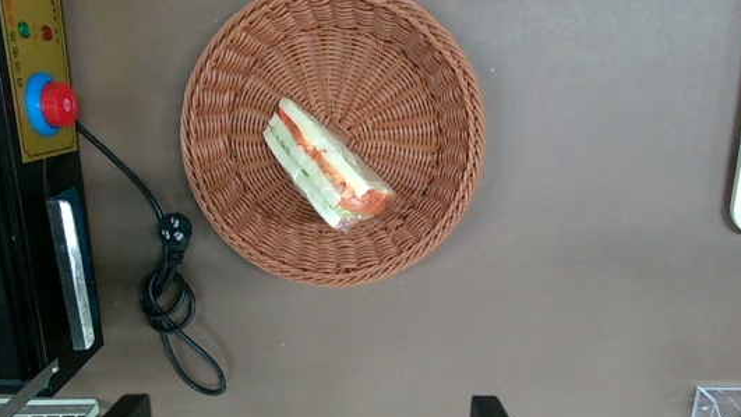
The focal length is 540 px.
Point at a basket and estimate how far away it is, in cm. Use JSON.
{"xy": [349, 49], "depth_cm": 53.4}
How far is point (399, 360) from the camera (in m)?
0.644
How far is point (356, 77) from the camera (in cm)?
54.0
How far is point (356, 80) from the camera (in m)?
0.539
